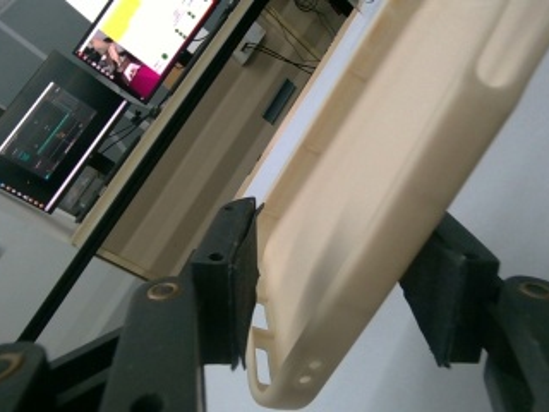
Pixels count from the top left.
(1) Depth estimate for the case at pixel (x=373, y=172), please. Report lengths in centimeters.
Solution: 10.6 centimeters, roughly.
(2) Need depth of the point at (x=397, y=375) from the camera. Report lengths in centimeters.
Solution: Looks like 16.5 centimeters.
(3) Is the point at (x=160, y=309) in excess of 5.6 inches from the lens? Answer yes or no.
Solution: no
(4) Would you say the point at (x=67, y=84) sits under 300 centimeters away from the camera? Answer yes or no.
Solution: yes
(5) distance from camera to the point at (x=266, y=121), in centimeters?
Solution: Roughly 161.6 centimeters from the viewpoint.
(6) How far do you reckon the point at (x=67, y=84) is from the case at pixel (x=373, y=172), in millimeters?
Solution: Around 1882 millimeters, point to point.
